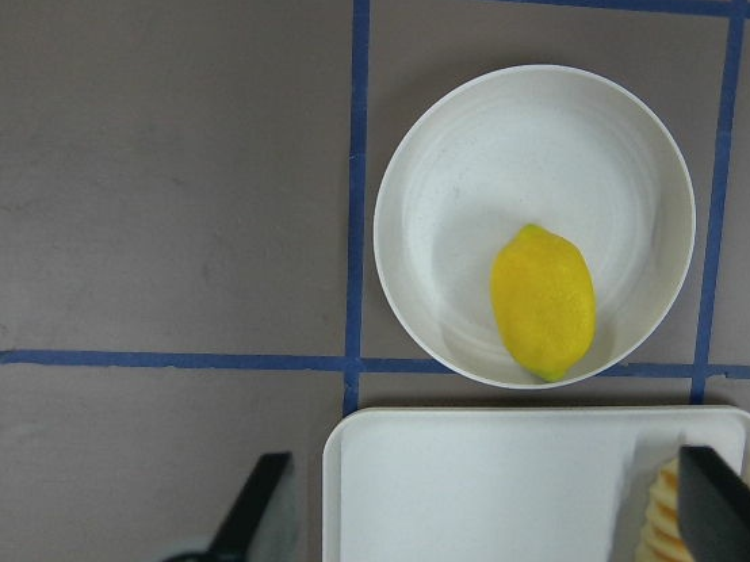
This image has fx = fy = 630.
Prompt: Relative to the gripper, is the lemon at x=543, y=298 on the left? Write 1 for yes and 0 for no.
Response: 0

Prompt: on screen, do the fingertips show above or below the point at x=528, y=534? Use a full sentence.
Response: In the image, the fingertips are above the point at x=528, y=534.

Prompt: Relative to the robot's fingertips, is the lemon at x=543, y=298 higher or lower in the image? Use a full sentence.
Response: In the image, the lemon at x=543, y=298 appears higher than the robot's fingertips.

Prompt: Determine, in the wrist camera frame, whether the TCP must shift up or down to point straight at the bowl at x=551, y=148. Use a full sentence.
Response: To line up on the bowl at x=551, y=148, the camera view shows the gripper should go up.

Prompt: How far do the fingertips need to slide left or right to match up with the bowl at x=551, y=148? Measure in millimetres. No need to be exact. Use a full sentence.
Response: The left-right offset of the bowl at x=551, y=148 with respect to the end effector is 60 mm right.

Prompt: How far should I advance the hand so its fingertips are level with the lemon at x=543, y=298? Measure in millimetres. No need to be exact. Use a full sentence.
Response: In the pointing direction, the distance still to close between the jaws and the lemon at x=543, y=298 is 196 mm.

